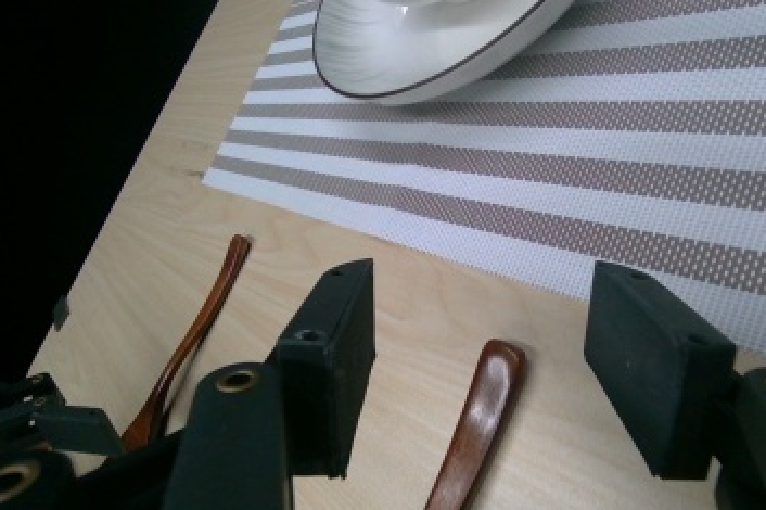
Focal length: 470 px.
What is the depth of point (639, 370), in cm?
8.1
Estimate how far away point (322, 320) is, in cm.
7.7
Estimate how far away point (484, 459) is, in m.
0.144
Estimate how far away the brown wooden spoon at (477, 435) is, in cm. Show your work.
Real size ≈ 1.3 cm
Opposite edges: (455, 428), (494, 442)
Apparent size = √((494 − 455)² + (442 − 428)²) = 41 px
Depth = focal length × real size ÷ apparent size = 470 × 1.3 ÷ 41 = 14.9 cm
